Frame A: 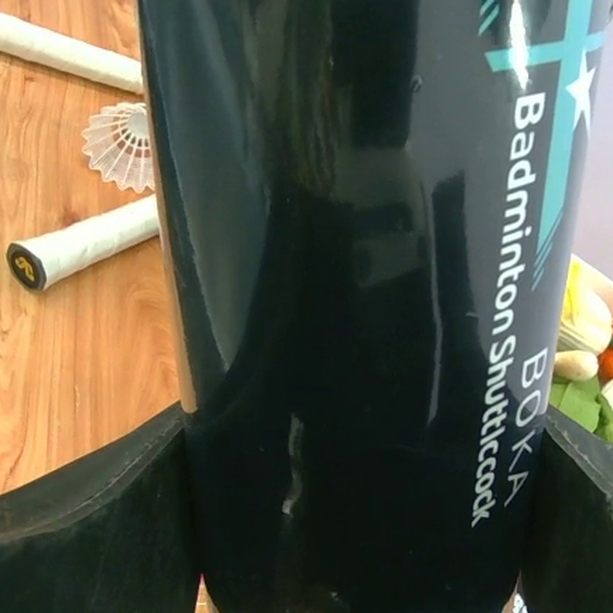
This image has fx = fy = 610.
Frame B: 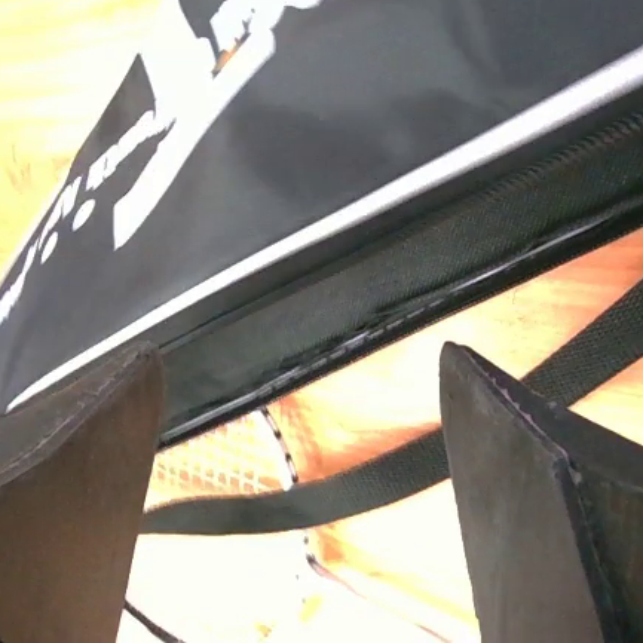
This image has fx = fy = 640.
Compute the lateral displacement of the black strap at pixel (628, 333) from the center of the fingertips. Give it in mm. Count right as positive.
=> 108
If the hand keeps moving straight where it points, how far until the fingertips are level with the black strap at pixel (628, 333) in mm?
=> 34
